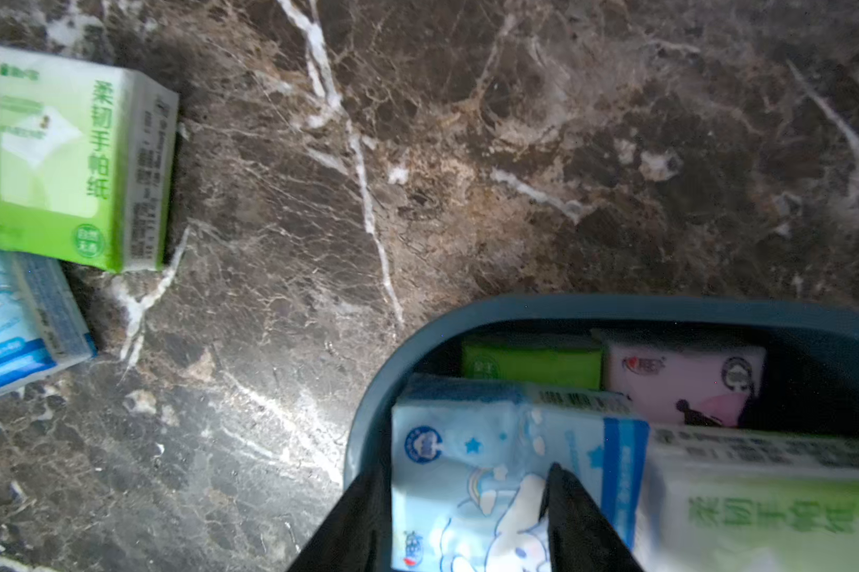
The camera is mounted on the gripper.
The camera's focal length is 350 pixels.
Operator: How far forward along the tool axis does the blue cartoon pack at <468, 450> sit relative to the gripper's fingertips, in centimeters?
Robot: About 0.5 centimeters, forward only.
